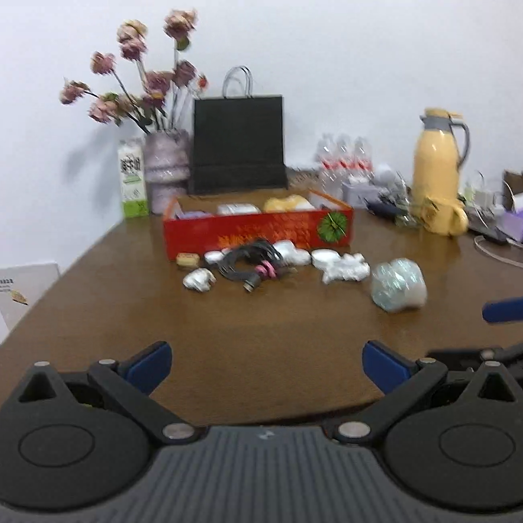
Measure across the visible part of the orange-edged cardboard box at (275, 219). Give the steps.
Actual size ≈ 32.7 cm
Endpoints: (163, 228), (353, 214)
Apparent size = √((353 − 163)² + (228 − 214)²) = 191 px
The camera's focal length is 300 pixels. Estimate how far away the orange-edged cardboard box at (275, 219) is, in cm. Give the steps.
Depth = focal length × actual size / apparent size = 300 × 32.7 / 191 = 51.4 cm
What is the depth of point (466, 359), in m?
0.141
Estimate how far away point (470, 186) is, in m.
0.911
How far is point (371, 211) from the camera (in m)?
0.794
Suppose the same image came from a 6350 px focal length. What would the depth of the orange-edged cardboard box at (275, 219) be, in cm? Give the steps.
Depth = focal length × actual size / apparent size = 6350 × 32.7 / 191 = 1087.1 cm
